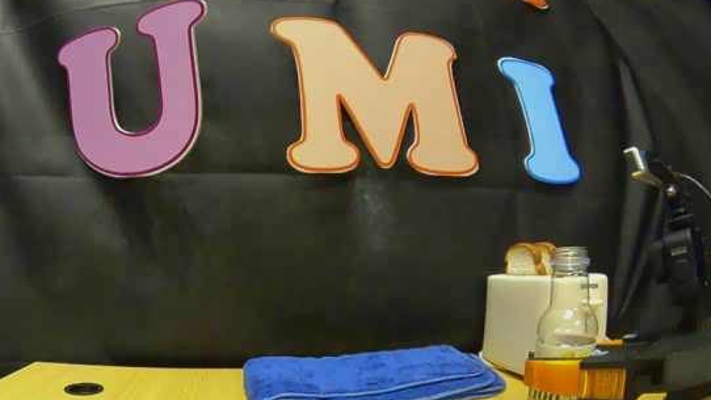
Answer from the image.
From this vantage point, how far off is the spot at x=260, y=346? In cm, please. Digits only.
60.7
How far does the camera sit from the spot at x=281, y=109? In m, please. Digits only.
0.677
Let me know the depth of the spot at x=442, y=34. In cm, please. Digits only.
81.0
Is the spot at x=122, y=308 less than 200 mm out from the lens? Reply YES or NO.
NO
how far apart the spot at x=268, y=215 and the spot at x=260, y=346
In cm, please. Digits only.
23.5
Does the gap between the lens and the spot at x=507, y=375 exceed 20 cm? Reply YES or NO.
YES
